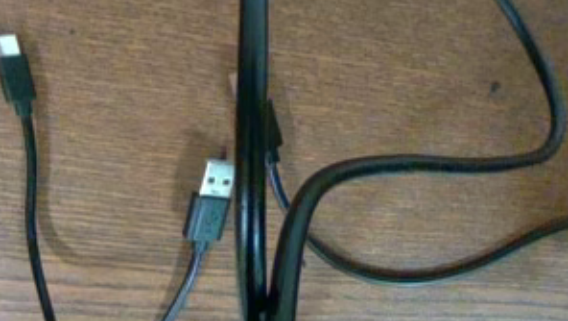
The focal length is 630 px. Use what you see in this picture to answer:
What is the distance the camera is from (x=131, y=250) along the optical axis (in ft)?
0.742

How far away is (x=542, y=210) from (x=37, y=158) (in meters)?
0.188

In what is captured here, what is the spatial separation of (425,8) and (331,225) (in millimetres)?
86

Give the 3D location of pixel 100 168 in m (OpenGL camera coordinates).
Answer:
(-0.066, -0.003, -0.222)

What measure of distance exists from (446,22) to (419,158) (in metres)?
0.051

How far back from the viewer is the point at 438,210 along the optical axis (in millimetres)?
235

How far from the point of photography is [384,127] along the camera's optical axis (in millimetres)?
230

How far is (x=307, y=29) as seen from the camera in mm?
224

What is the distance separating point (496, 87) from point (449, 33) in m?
0.027

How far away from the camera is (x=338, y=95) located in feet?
0.745

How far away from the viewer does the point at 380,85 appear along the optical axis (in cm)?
22.8

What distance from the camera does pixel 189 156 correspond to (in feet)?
0.736

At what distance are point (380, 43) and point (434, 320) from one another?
0.350 ft

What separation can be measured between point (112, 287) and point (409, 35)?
0.466 ft

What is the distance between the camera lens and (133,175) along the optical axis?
223 mm

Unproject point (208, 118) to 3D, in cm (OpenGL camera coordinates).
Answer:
(-2.7, 1.5, -22.3)

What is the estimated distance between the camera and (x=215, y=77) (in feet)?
0.729

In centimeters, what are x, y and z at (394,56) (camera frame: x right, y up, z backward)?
(4.0, 3.8, -22.7)
